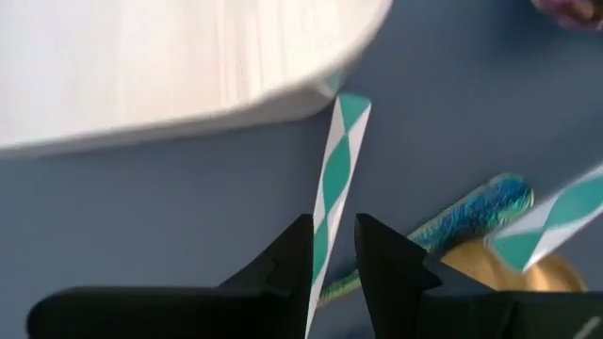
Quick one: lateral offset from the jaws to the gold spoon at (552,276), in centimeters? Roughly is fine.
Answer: 8 cm right.
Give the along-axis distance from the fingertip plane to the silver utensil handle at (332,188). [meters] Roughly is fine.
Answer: 0.02 m.
